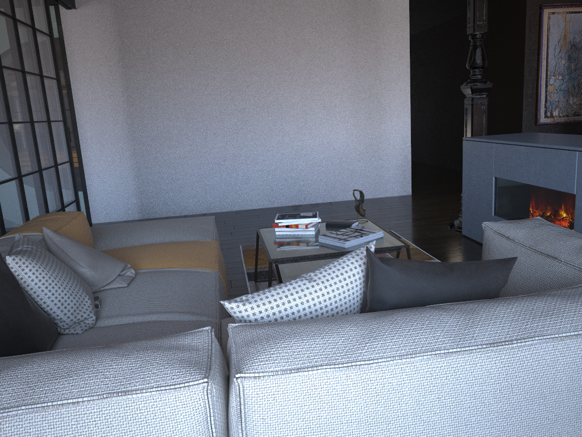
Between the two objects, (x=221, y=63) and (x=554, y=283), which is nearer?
(x=554, y=283)

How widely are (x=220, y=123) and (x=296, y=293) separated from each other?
4.89 m

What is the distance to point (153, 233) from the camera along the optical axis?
344 centimetres

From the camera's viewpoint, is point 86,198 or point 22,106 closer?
point 22,106

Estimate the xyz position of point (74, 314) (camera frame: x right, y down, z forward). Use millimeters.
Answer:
(-801, 344, 1861)

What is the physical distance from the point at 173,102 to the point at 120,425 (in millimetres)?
5253

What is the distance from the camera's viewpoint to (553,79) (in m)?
6.38

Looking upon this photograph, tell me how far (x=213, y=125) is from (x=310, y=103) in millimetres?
1182

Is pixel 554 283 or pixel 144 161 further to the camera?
pixel 144 161

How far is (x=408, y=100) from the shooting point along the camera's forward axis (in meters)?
6.21

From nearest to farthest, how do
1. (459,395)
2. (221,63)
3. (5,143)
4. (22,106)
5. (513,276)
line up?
1. (459,395)
2. (513,276)
3. (5,143)
4. (22,106)
5. (221,63)

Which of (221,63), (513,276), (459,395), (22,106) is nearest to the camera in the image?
(459,395)

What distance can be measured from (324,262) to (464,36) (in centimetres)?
602

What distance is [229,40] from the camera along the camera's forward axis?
18.9 ft

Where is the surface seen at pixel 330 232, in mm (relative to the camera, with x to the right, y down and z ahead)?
(242, 65, 3084)

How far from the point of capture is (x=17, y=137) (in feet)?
11.7

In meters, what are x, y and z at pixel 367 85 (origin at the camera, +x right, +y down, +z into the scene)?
(0.93, -1.65, 6.10)

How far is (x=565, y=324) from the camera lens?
113 cm

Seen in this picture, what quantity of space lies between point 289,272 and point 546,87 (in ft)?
16.6

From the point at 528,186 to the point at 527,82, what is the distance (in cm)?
366

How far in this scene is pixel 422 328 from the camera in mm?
1130

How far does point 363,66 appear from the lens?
238 inches

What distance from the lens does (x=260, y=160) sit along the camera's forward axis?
609cm
